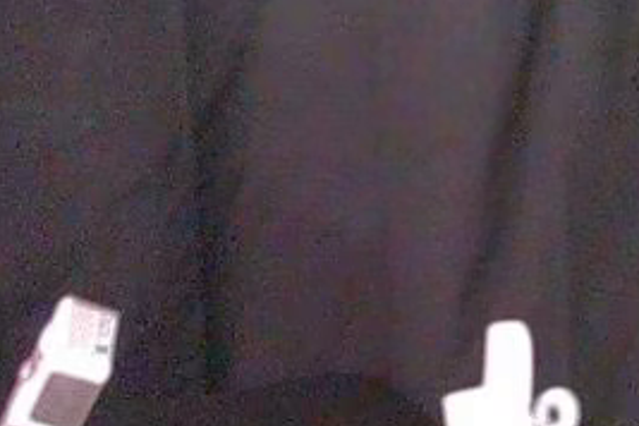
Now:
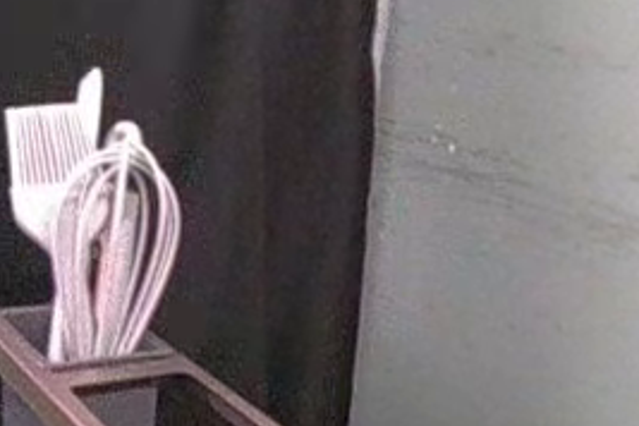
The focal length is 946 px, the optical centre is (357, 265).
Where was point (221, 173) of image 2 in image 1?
[523, 267]
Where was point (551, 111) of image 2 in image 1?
out of view
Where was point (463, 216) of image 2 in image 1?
out of view
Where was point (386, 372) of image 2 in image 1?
out of view
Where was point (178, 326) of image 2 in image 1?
out of view
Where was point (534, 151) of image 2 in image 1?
out of view
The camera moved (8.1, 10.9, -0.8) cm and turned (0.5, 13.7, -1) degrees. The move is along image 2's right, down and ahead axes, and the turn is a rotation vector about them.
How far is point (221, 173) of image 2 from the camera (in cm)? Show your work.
Same point in image 1: (523, 267)
Lens distortion: small
Without the rotation = (523, 267) rotated by (-0.5, -13.7, 1) degrees = (295, 276)
Parallax in y = 276 - 173 = 103 px
Pixels from centre = 276 - 265 = 11 px
Depth = (focal length × move down - pixels from centre × move ahead) / parallax = (946 × 10.9 - 11 × (-0.8)) / 103 = (10311.4 - (-8.8)) / 103 = 10320.2 / 103 = 100.2 cm
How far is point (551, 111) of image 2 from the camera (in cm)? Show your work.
Same point in image 1: out of view, so can't triangulate
Depth ≈ 84.9 cm
